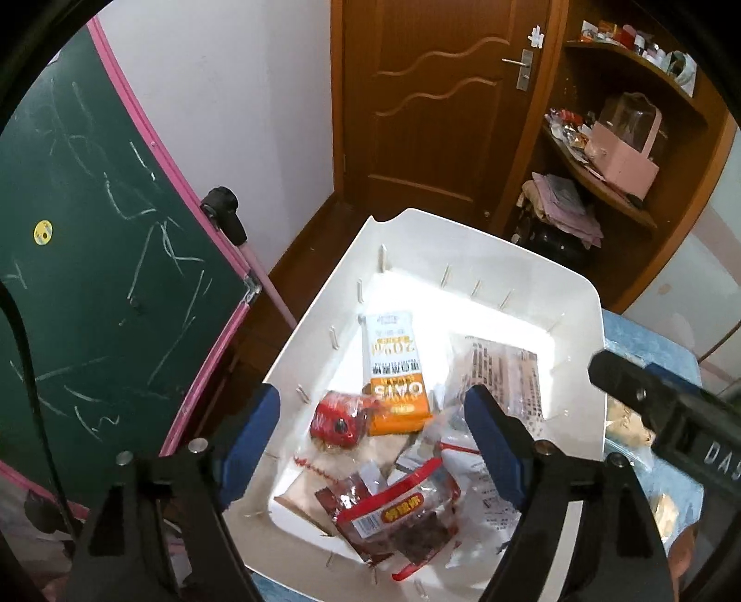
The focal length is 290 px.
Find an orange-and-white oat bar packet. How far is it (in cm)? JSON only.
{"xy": [394, 371], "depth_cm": 23.2}
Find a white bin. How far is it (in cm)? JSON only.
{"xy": [574, 297], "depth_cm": 24.2}
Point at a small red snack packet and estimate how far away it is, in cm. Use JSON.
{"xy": [341, 419], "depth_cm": 19.2}
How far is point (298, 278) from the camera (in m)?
1.200
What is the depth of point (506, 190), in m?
1.118
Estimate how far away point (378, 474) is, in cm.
18.7
